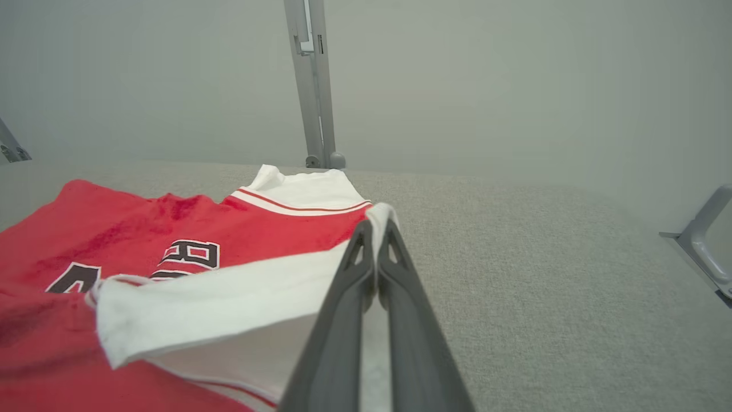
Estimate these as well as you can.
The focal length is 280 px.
**Can you tell how far the pale grey wall near x=514, y=86 is from the camera in metres? Answer in JSON.**
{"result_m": 0.509}

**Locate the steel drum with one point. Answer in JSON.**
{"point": null}

**Is there a grey metal upright post in view? Answer in JSON.**
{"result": true}

